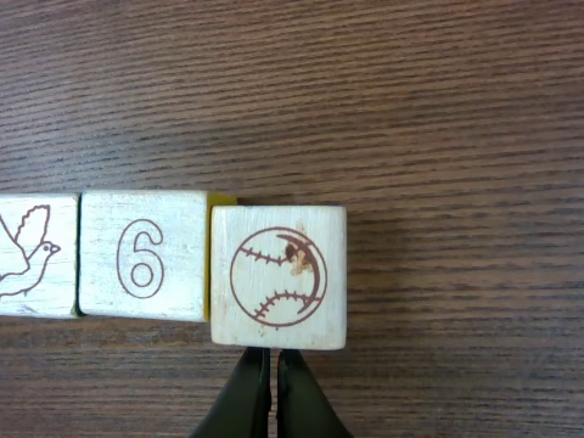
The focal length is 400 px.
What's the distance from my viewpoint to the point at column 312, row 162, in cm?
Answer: approx. 11.5 centimetres
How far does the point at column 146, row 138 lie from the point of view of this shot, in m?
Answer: approx. 0.120 metres
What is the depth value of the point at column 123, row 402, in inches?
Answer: approx. 4.7 inches
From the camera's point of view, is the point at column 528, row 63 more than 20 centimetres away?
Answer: no
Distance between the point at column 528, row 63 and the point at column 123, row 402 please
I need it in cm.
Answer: approx. 15.3 centimetres
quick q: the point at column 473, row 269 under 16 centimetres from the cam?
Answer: yes
